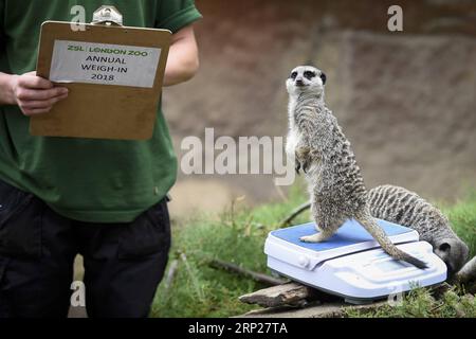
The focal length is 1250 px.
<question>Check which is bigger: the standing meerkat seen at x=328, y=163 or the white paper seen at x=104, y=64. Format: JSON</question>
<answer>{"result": "standing meerkat"}</answer>
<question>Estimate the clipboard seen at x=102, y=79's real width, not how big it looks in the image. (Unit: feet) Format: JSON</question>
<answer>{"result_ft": 0.9}</answer>
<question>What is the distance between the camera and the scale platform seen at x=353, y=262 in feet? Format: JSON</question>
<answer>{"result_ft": 9.6}</answer>
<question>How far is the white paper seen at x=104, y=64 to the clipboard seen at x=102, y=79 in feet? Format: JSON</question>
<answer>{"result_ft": 0.2}</answer>
